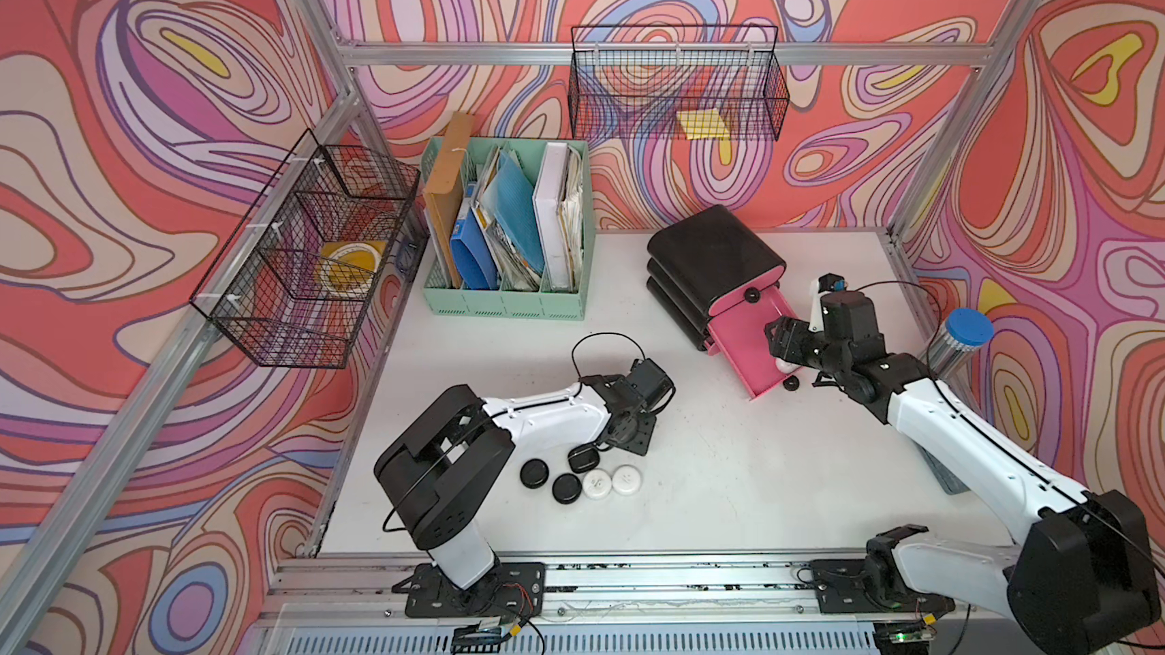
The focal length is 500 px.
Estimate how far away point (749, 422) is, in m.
0.930
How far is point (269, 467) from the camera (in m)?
0.762
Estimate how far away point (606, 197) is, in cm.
119.6
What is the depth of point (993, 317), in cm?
93.1
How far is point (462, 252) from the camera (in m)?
0.929
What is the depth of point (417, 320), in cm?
107.1
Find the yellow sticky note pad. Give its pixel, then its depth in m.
(705, 123), 0.930 m
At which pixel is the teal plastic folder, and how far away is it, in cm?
(509, 189), 94.7 cm
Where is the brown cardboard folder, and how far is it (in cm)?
(444, 192), 82.1 cm
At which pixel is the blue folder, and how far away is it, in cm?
(475, 262), 95.3 cm
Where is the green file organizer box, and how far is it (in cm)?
(569, 304), 102.6 cm
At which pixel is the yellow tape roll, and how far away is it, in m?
(342, 268), 0.711 m
